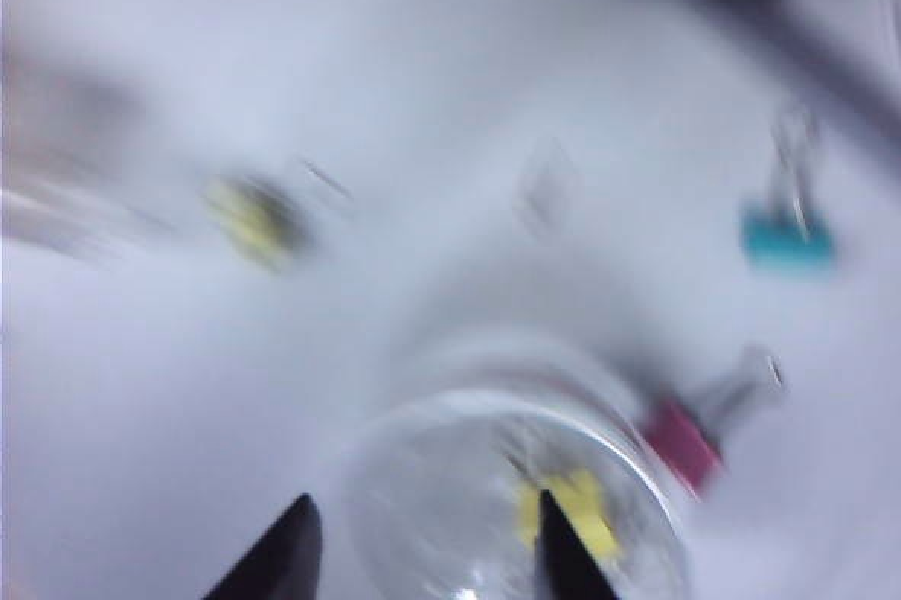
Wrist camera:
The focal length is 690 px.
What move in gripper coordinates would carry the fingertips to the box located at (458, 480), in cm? Left 0.6 centimetres; down 11.1 centimetres; forward 9.3 centimetres.
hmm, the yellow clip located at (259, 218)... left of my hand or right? Left.
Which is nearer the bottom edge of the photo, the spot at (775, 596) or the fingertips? The spot at (775, 596).
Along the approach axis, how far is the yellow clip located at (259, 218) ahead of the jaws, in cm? 14.2 centimetres.
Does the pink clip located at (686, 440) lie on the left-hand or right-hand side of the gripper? Right.
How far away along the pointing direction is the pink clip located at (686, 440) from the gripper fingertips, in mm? 98 millimetres.
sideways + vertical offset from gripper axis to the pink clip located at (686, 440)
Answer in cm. Right 6.9 centimetres; down 9.5 centimetres.
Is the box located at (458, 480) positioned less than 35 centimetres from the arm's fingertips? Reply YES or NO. YES.
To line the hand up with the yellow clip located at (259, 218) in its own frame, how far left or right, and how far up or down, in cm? Left 7.5 centimetres; down 3.9 centimetres.
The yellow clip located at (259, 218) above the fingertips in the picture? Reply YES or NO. YES.
